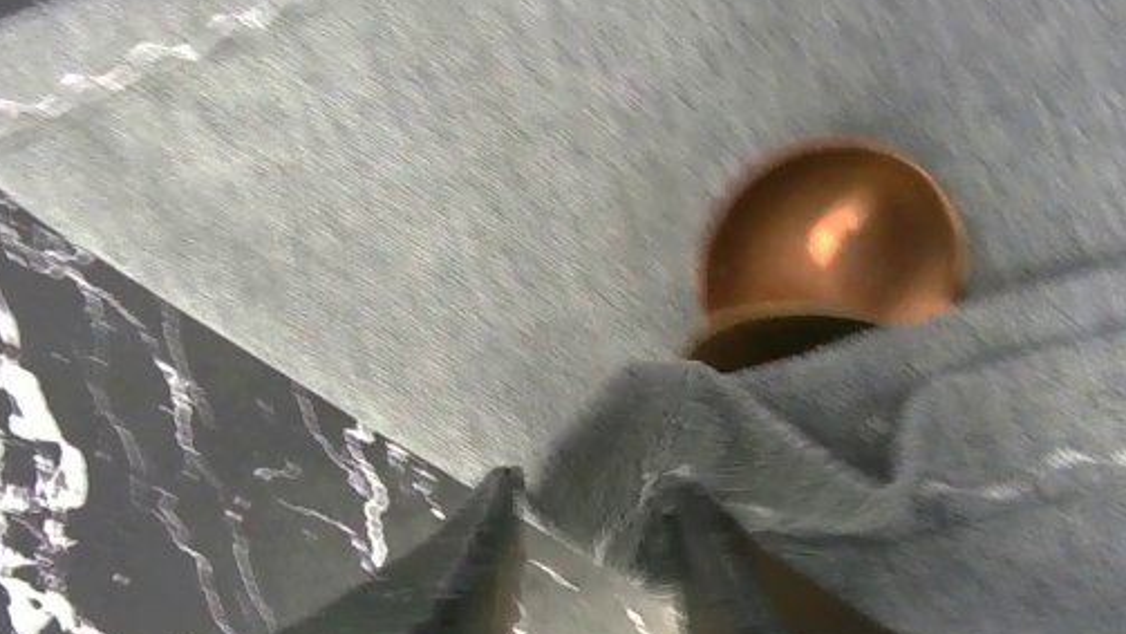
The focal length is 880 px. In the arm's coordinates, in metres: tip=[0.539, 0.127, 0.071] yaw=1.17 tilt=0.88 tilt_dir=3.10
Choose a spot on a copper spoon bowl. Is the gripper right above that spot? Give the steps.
Copper spoon bowl: pixel (838, 227)
Where the gripper would land: (620, 488)
Error right in the image ≈ 0.037 m
Error up in the image ≈ 0.047 m
Image right, in the arm's axes = (cos(yaw), sin(yaw)) = (cos(1.17), sin(1.17)) = (0.390, 0.921)
Image up, in the arm's axes = (-sin(yaw), cos(yaw)) = (-0.921, 0.390)
Move = error right × image right + error up × image up = 0.037 × (0.390, 0.921) + 0.047 × (-0.921, 0.390) = (-0.029, 0.052) m
Goal = tip + move = (0.539, 0.127) + (-0.029, 0.052) = (0.510, 0.179) m
Length of the move = √((-0.029)² + 0.052²) = 0.060 m
Lined up (within 0.02 m)? 0.060 ≥ 0.02, so no
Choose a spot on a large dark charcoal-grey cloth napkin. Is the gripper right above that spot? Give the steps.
Large dark charcoal-grey cloth napkin: pixel (513, 54)
Where the gripper would land: (620, 488)
Error right in the image ≈ -0.037 m
Error up in the image ≈ 0.092 m
Image right, in the arm's axes = (cos(yaw), sin(yaw)) = (cos(1.17), sin(1.17)) = (0.390, 0.921)
Image up, in the arm's axes = (-sin(yaw), cos(yaw)) = (-0.921, 0.390)
Move = error right × image right + error up × image up = -0.037 × (0.390, 0.921) + 0.092 × (-0.921, 0.390) = (-0.099, 0.002) m
Goal = tip + move = (0.539, 0.127) + (-0.099, 0.002) = (0.440, 0.129) m
Length of the move = √((-0.099)² + 0.002²) = 0.099 m
Lined up (within 0.02 m)? 0.099 ≥ 0.02, so no
